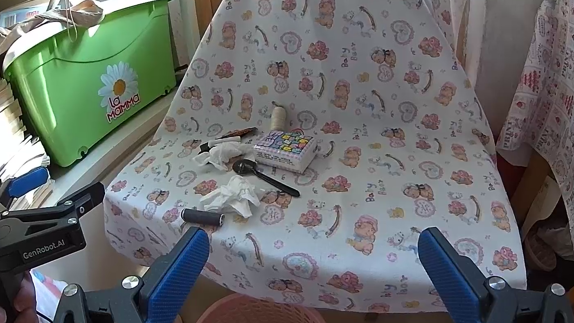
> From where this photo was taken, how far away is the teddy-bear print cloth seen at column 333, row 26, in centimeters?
Maybe 33.2 cm.
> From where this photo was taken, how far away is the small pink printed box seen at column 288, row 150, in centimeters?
Maybe 31.2 cm.
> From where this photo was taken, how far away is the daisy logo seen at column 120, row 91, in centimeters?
Maybe 40.5 cm.
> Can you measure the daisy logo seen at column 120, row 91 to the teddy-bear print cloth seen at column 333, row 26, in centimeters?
The distance is about 45.1 cm.
